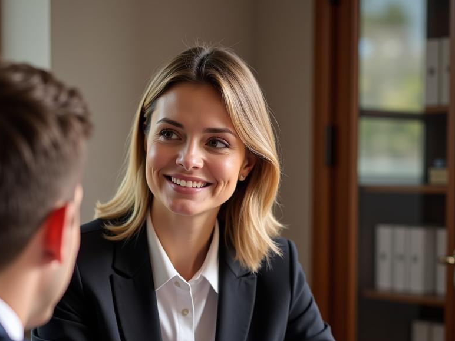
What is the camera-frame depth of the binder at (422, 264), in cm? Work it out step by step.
Edge pixels: (421, 227), (421, 294)
True span across the line of sight ~ 25.4 cm
Span in the image = 294 - 227 = 67 px
Focal length ~ 840 px
Depth = focal length * true span / span in the image = 840 * 25.4 / 67 = 318.4 cm
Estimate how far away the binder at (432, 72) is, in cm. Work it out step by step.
Edge pixels: (432, 39), (432, 106)
True span across the line of sight ~ 24.2 cm
Span in the image = 106 - 39 = 67 px
Depth = focal length * true span / span in the image = 840 * 24.2 / 67 = 303.4 cm
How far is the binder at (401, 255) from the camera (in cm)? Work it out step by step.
Edge pixels: (400, 225), (399, 292)
True span across the line of sight ~ 25.9 cm
Span in the image = sqrt((400 - 399)**2 + (292 - 225)**2) = 67 px
Depth = focal length * true span / span in the image = 840 * 25.9 / 67 = 324.7 cm
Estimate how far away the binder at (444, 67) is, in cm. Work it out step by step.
Edge pixels: (445, 37), (444, 105)
True span across the line of sight ~ 24.2 cm
Span in the image = sqrt((445 - 444)**2 + (105 - 37)**2) = 68 px
Depth = focal length * true span / span in the image = 840 * 24.2 / 68 = 298.9 cm
